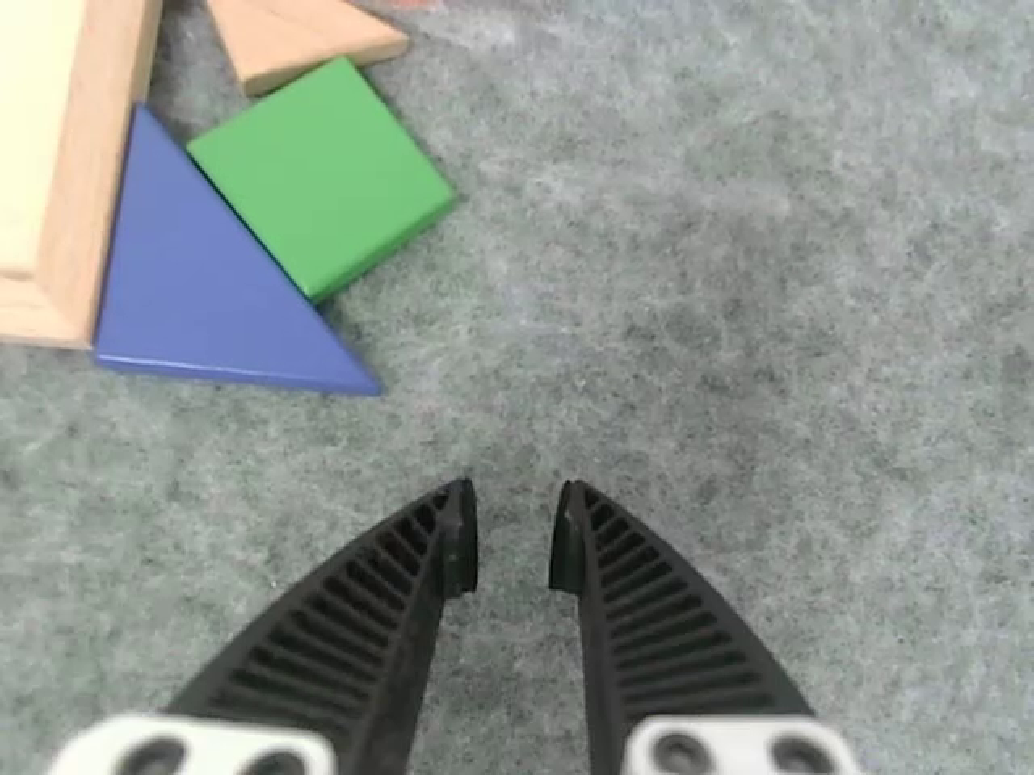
the green square at pixel (319, 170) aperture needed	1.4 in
distance camera to the purple-blue triangle at pixel (202, 289)	5.0 in
